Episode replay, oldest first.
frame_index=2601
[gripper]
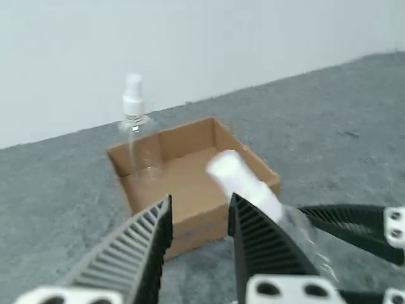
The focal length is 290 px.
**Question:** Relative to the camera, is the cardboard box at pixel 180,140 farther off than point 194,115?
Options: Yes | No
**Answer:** No

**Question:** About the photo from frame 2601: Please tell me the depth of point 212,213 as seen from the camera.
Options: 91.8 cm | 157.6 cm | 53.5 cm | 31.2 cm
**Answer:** 31.2 cm

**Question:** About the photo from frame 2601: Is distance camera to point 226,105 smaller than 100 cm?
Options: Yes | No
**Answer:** Yes

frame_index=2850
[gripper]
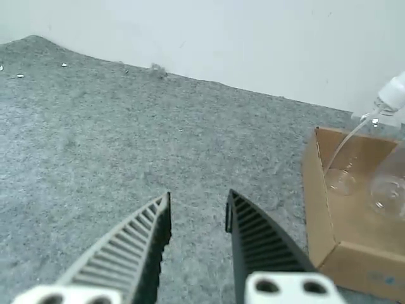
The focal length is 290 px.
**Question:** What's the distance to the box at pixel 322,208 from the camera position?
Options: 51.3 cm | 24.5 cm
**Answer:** 24.5 cm

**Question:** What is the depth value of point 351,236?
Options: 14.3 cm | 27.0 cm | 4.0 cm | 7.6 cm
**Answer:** 27.0 cm

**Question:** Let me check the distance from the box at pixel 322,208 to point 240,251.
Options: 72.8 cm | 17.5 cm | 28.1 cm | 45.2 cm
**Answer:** 17.5 cm

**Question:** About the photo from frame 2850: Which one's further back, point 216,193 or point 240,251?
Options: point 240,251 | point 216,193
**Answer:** point 216,193

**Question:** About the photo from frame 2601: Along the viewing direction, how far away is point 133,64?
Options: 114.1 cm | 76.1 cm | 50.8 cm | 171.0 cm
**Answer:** 50.8 cm

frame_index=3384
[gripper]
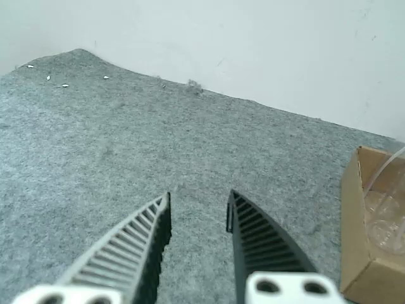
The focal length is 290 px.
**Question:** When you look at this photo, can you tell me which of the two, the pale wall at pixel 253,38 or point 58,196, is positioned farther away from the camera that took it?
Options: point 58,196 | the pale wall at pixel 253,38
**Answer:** the pale wall at pixel 253,38

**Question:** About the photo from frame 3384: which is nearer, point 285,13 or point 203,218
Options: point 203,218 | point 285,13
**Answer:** point 203,218

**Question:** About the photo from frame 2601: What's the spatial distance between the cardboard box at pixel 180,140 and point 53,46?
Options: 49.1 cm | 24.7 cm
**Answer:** 24.7 cm

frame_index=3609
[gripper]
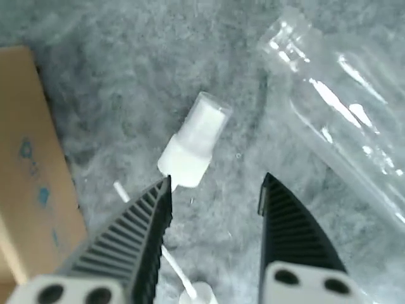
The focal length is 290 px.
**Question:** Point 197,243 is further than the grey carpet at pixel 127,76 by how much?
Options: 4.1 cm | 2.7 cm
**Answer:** 4.1 cm

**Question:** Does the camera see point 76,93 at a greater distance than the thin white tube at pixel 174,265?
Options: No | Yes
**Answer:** No

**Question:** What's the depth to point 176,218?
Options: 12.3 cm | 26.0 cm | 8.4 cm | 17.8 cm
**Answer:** 17.8 cm

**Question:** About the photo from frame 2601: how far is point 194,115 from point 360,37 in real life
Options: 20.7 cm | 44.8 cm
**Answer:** 44.8 cm

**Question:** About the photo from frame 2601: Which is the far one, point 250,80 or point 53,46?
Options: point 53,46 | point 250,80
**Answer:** point 250,80

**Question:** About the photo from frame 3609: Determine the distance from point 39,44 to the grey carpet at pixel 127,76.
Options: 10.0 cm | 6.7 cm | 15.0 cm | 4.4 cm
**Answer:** 4.4 cm

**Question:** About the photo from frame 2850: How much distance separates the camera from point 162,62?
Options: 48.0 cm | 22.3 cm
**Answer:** 48.0 cm

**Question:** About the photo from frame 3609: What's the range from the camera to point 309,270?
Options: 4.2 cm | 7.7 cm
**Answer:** 7.7 cm

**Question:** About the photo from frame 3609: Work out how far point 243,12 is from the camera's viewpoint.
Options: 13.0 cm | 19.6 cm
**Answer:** 13.0 cm

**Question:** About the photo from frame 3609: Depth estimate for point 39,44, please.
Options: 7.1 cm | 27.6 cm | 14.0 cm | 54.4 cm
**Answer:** 14.0 cm

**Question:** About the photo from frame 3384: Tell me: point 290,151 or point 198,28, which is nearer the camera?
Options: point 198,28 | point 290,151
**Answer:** point 290,151

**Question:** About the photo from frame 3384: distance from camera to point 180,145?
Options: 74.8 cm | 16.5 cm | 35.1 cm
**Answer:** 35.1 cm

